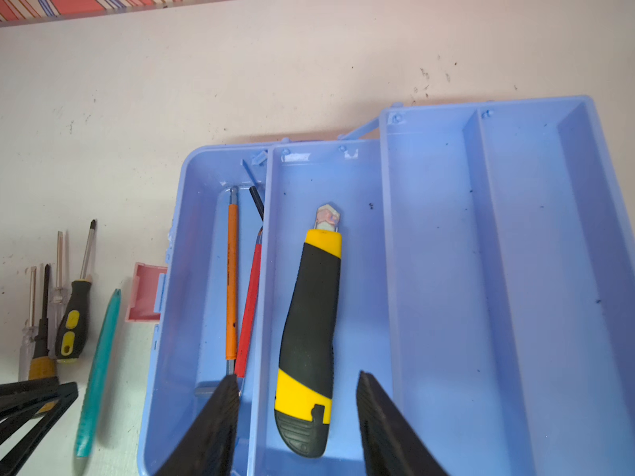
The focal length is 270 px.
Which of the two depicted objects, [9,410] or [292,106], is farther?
[292,106]

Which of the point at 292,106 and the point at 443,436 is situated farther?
the point at 292,106

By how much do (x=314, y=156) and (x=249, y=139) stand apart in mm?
150

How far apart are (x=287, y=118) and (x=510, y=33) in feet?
0.96

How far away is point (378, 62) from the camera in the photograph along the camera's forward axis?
356 mm

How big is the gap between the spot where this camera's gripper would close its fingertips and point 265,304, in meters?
0.10

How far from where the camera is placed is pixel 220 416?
7.1cm

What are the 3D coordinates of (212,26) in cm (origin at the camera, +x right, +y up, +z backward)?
(-16.3, 30.5, -39.6)

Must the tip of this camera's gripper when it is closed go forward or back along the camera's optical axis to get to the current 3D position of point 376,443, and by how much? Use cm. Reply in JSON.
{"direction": "back", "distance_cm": 1.7}

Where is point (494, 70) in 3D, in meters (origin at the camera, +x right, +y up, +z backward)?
(0.211, 0.190, -0.342)

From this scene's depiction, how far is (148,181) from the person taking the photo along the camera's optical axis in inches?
13.07

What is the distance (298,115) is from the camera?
34.3cm

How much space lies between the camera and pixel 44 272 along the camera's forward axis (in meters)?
0.31

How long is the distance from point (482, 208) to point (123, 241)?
371mm

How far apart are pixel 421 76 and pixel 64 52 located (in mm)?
564

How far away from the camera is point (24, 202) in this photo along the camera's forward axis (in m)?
0.34

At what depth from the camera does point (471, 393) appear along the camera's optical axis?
15.8cm

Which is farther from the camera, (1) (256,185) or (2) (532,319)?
(1) (256,185)

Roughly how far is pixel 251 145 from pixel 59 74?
41.9 cm

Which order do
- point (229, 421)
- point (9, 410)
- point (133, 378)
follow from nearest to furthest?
point (229, 421), point (9, 410), point (133, 378)

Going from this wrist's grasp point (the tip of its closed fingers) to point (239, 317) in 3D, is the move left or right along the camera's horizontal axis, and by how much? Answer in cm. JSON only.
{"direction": "left", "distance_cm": 7.4}

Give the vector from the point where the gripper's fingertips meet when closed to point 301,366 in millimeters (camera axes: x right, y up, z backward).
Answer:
(-2, -31, -86)

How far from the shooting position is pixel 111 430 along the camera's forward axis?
0.26 metres

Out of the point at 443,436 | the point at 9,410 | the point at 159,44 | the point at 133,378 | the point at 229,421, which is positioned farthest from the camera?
the point at 159,44

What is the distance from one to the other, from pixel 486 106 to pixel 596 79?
266 millimetres

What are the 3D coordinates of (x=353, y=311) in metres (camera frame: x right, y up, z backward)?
(0.026, -0.052, -0.205)

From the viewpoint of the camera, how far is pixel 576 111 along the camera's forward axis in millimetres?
182
